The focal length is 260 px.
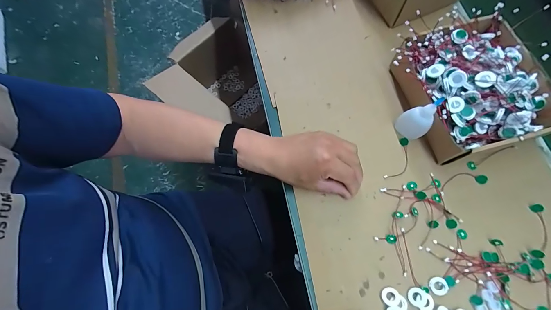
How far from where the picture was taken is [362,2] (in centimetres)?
51.8

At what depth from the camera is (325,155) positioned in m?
0.351

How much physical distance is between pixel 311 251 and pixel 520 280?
11.42 inches

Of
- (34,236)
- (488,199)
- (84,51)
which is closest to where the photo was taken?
(34,236)

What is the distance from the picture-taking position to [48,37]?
142.5 centimetres

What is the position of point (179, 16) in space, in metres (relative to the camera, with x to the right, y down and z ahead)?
(-0.535, -0.774, 1.455)

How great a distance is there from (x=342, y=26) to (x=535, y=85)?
1.058ft

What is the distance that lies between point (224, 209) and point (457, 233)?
0.418 metres

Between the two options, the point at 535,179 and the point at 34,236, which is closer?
the point at 34,236

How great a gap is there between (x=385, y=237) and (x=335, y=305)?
0.120m

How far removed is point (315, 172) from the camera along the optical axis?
0.358 m

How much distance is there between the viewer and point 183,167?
1.177 m

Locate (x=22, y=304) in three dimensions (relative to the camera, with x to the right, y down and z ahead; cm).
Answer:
(-19.1, 11.3, 19.6)

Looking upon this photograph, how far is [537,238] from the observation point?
1.260ft

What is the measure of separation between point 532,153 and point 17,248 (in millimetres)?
676

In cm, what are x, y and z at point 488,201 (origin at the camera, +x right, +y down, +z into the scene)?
(33.4, 7.2, 40.7)

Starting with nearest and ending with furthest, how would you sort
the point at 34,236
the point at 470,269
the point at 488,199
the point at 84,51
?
the point at 34,236 → the point at 470,269 → the point at 488,199 → the point at 84,51

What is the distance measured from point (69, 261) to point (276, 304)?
0.359 m

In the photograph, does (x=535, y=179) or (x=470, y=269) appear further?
(x=535, y=179)

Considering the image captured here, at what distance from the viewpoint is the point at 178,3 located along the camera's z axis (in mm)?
1486

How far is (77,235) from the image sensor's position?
0.253m

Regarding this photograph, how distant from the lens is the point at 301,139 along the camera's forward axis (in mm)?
381
